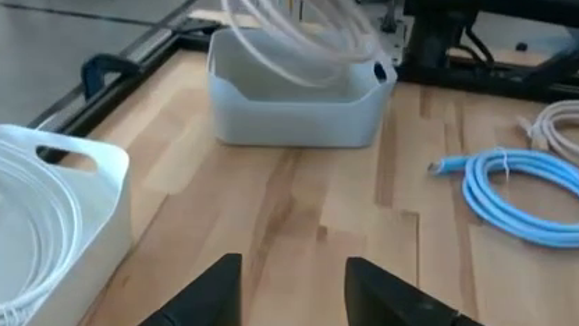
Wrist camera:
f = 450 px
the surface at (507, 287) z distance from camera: 36.2 cm
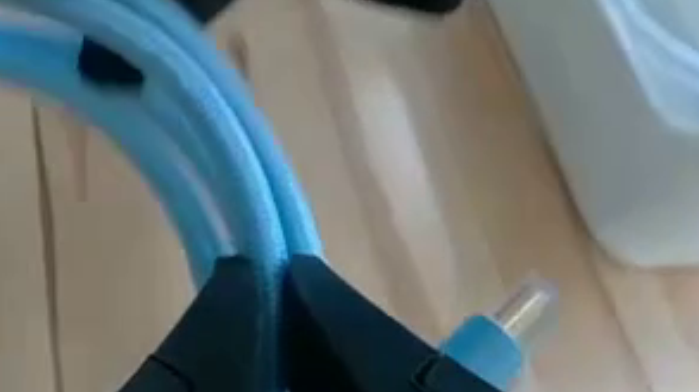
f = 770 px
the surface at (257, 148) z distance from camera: 12.7 cm
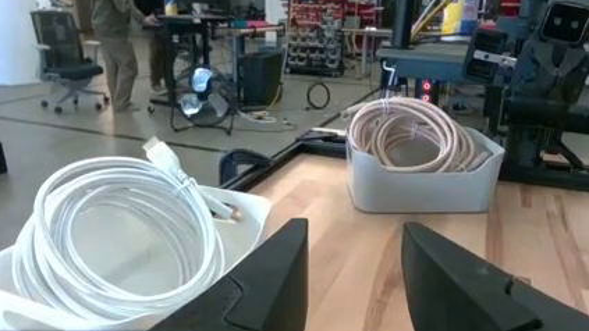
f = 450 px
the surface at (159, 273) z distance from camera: 42.4 cm
